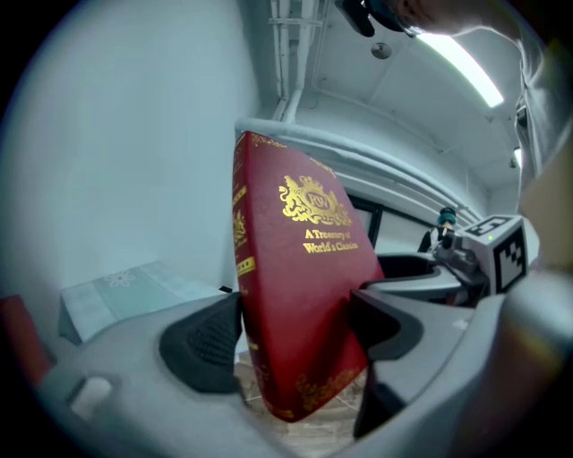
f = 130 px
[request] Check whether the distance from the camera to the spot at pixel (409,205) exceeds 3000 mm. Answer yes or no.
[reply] no
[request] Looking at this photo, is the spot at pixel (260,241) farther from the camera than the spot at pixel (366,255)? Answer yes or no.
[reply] no
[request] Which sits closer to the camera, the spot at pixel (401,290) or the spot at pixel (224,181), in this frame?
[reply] spot at pixel (401,290)
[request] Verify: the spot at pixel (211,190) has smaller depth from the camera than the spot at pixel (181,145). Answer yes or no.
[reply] no
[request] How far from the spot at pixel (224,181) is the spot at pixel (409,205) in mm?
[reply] 2719
